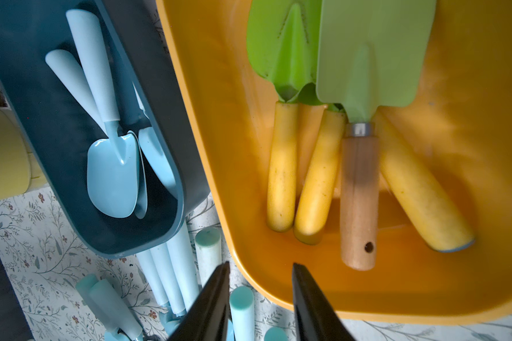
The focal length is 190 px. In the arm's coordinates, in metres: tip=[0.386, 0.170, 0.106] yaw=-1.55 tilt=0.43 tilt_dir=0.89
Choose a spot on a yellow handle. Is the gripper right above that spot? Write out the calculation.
Yellow handle: pixel (433, 213)
Going straight down, the gripper lands at: (293, 213)
Offset right in the picture ~ 0.087 m
Offset up in the picture ~ 0.020 m
Picture right, in the arm's axes = (cos(yaw), sin(yaw)) = (cos(-1.55), sin(-1.55)) = (0.021, -1.000)
Picture up, in the arm's axes = (-sin(yaw), cos(yaw)) = (1.000, 0.021)
Move = offset right * picture right + offset up * picture up = 0.087 * (0.021, -1.000) + 0.020 * (1.000, 0.021) = (0.022, -0.087) m
Target = tip + move = (0.386, 0.170) + (0.022, -0.087) = (0.408, 0.083) m
Distance to move = sqrt(0.022**2 + (-0.087)**2) = 0.090 m
Lined up (within 0.02 m)? 0.090 >= 0.02, so no
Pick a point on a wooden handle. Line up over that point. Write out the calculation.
Wooden handle: pixel (360, 148)
Going straight down, the gripper lands at: (293, 213)
Offset right in the picture ~ 0.044 m
Offset up in the picture ~ 0.055 m
Picture right, in the arm's axes = (cos(yaw), sin(yaw)) = (cos(-1.55), sin(-1.55)) = (0.021, -1.000)
Picture up, in the arm's axes = (-sin(yaw), cos(yaw)) = (1.000, 0.021)
Move = offset right * picture right + offset up * picture up = 0.044 * (0.021, -1.000) + 0.055 * (1.000, 0.021) = (0.056, -0.043) m
Target = tip + move = (0.386, 0.170) + (0.056, -0.043) = (0.442, 0.127) m
Distance to move = sqrt(0.056**2 + (-0.043)**2) = 0.071 m
Already lined up (within 0.02 m)? 0.071 >= 0.02, so no
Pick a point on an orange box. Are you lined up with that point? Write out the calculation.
Orange box: pixel (473, 122)
Going straight down, the gripper lands at: (293, 213)
Offset right in the picture ~ 0.102 m
Offset up in the picture ~ 0.070 m
Picture right, in the arm's axes = (cos(yaw), sin(yaw)) = (cos(-1.55), sin(-1.55)) = (0.021, -1.000)
Picture up, in the arm's axes = (-sin(yaw), cos(yaw)) = (1.000, 0.021)
Move = offset right * picture right + offset up * picture up = 0.102 * (0.021, -1.000) + 0.070 * (1.000, 0.021) = (0.072, -0.101) m
Target = tip + move = (0.386, 0.170) + (0.072, -0.101) = (0.458, 0.069) m
Distance to move = sqrt(0.072**2 + (-0.101)**2) = 0.124 m
Lined up (within 0.02 m)? 0.124 >= 0.02, so no
